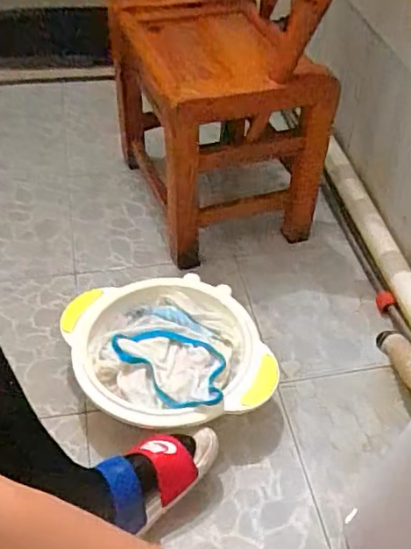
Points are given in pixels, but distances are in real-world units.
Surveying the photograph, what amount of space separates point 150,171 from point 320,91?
1.562 ft

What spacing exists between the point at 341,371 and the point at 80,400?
42.6cm

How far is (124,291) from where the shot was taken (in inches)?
37.44

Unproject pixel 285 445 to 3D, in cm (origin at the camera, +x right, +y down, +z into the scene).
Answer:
(12.0, 25.7, 83.6)

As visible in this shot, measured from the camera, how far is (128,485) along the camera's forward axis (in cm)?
68.7

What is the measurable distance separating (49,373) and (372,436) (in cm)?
51.6

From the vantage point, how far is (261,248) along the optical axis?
1.157m

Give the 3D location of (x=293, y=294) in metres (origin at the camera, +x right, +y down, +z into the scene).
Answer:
(0.167, 0.041, 1.082)

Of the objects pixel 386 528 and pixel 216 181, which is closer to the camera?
pixel 386 528

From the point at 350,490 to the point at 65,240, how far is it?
71.9cm

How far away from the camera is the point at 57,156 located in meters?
1.443

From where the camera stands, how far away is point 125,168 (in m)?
1.377

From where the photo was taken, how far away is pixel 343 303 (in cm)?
106.5

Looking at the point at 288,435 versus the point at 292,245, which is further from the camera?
the point at 292,245

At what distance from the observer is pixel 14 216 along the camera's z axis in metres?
1.237

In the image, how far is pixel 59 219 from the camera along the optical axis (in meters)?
1.222

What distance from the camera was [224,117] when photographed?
3.155 ft

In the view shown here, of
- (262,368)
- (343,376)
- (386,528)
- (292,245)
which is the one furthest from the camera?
(292,245)

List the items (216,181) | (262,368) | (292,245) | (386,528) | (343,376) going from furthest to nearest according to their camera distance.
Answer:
(292,245) > (216,181) > (343,376) > (262,368) > (386,528)

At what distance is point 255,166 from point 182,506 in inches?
23.44

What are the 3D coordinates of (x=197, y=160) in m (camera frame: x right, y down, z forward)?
(-0.011, -0.191, 1.027)

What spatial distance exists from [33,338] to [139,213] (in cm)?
38.3

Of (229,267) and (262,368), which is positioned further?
(229,267)
